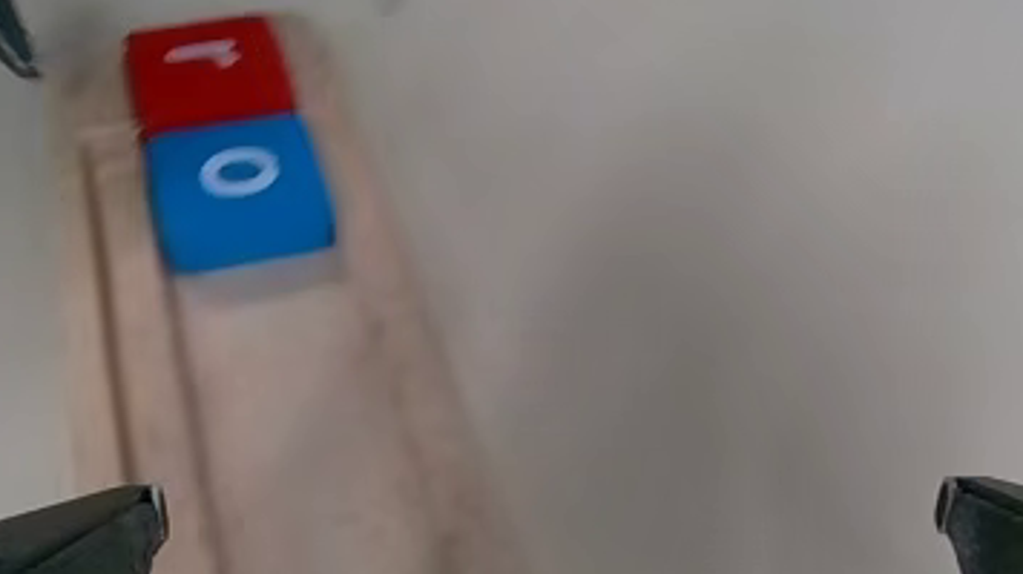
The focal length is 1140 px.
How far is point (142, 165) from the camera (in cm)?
22.8
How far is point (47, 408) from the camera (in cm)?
20.0
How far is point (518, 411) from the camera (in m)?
0.203
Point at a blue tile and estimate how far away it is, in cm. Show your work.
Position in the image: (237, 187)
Opposite edges: (155, 208), (321, 176)
Size in the image = √((321 − 155)² + (208 − 176)²) = 169 px
True size ≈ 3.1 cm
Distance from the camera = focal length × true size / size in the image = 1140 × 3.1 / 169 = 20.9 cm
